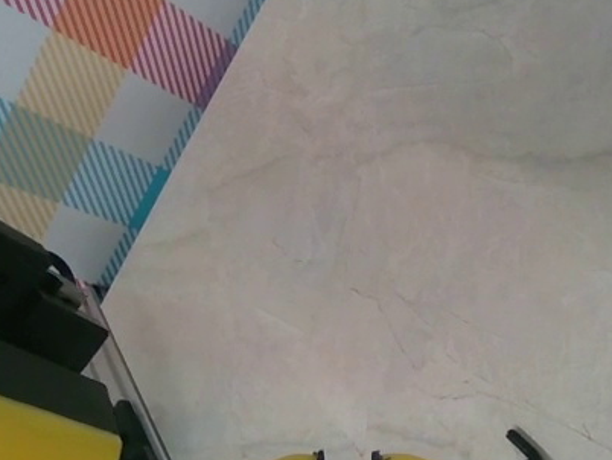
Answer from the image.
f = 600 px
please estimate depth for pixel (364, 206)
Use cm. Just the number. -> 44.9
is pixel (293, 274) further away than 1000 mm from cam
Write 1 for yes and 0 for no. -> 0
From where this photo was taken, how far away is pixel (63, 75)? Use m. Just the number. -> 0.655
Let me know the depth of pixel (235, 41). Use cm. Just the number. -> 73.3
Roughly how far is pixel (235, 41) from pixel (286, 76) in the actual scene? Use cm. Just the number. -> 18.3
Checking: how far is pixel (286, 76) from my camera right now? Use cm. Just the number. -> 58.2
